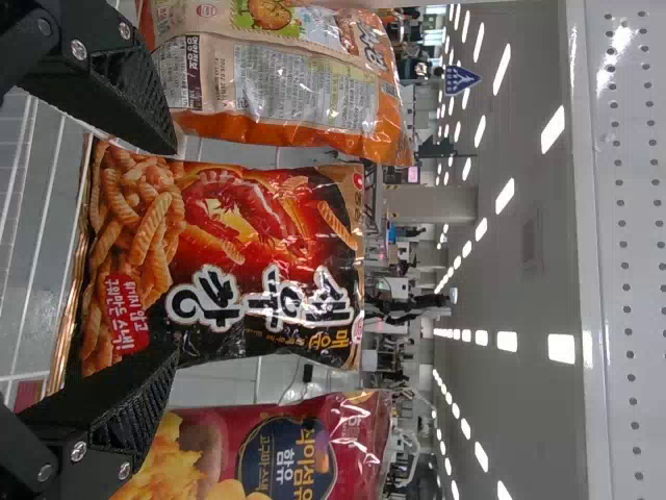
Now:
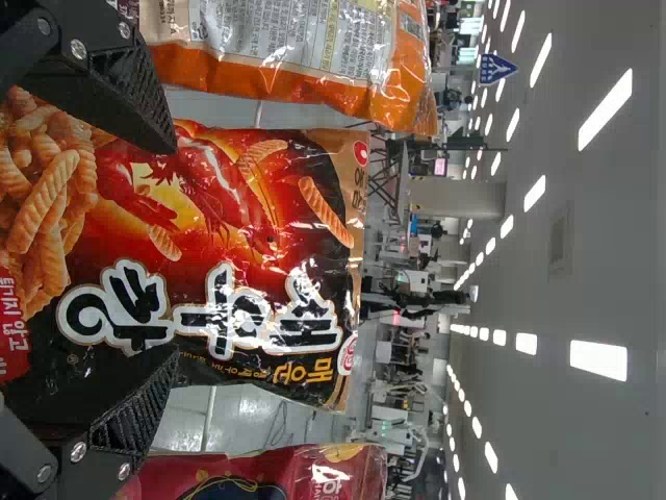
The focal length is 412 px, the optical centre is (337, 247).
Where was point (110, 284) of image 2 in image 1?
[200, 283]
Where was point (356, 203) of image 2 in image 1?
[357, 218]
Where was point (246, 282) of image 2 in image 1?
[288, 277]
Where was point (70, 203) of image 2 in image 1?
[167, 229]
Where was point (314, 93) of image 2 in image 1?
[323, 141]
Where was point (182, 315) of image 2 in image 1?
[249, 301]
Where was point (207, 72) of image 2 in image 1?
[247, 130]
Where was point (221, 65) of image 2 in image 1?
[257, 125]
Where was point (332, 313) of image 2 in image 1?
[346, 297]
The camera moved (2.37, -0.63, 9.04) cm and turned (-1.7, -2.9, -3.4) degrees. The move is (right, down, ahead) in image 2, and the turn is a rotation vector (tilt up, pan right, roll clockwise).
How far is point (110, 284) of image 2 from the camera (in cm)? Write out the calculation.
Match in image 1: (200, 283)
Lens distortion: small
Without the rotation = (200, 283) rotated by (1.7, 2.9, 3.4) degrees = (222, 263)
Disparity in x = 222 - 110 = 112 px
Pixels from centre = 222 - 337 = -115 px
Depth = (focal length × move right - pixels from centre × move ahead) / disparity = (412 × 2.37 - (-115) × 9.04) / 112 = (976.44 - (-1039.6)) / 112 = 2016.04 / 112 = 18.0 cm
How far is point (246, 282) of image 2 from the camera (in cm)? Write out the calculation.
Match in image 1: (288, 277)
Lens distortion: small
Without the rotation = (288, 277) rotated by (1.7, 2.9, 3.4) degrees = (308, 262)
Disparity in x = 308 - 246 = 62 px
Pixels from centre = 308 - 337 = -29 px
Depth = (focal length × move right - pixels from centre × move ahead) / disparity = (412 × 2.37 - (-29) × 9.04) / 62 = (976.44 - (-262.16)) / 62 = 1238.6 / 62 = 20.0 cm
